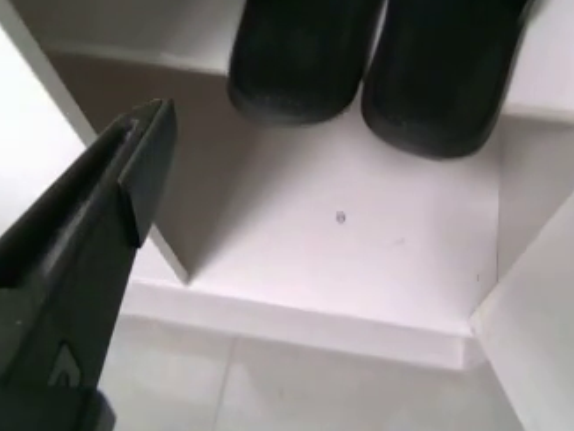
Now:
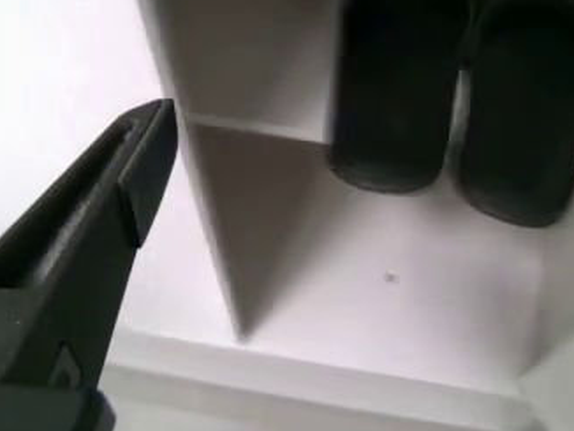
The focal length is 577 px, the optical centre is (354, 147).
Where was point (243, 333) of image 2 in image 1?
[189, 275]
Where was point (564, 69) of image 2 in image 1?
out of view
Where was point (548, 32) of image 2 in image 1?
out of view
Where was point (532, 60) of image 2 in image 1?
out of view
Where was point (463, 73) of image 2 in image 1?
out of view
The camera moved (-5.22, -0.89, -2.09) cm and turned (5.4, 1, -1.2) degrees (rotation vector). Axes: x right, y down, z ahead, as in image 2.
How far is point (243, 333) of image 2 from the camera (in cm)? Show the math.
Match in image 1: (189, 275)
Lens distortion: small
Corrected for the turn = (189, 275) rotated by (-5.4, -1, 1.2) degrees = (170, 331)
Shift in x = 170 - 243 = -73 px
Pixels from centre = 170 - 354 = -184 px
Depth = (focal length × move right - pixels from centre × move ahead) / shift = (577 × (-5.22) - (-184) × (-2.09)) / (-73) = (-3011.94 - 384.56) / (-73) = -3396.5 / (-73) = 46.5 cm
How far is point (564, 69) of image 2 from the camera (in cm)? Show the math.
Match in image 1: out of view, so can't triangulate
Depth by eye ≈ 33.2 cm
